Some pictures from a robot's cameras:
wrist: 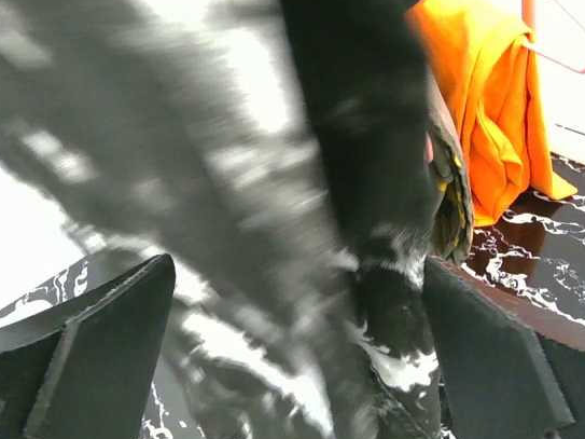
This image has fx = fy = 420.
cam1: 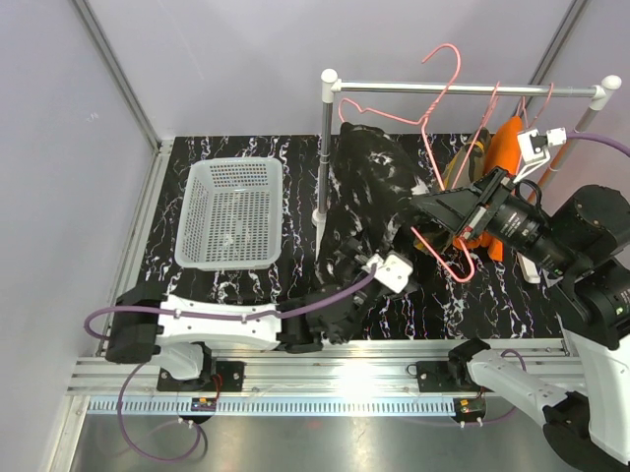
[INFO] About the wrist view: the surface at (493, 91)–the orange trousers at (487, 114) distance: 2.9 centimeters
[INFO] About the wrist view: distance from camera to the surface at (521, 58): 36.5 centimeters
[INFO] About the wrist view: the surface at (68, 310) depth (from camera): 9.6 centimeters
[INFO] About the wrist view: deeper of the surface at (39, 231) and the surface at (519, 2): the surface at (39, 231)
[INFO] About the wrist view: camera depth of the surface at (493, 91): 39.5 centimeters
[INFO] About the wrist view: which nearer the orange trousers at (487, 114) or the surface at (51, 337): the surface at (51, 337)
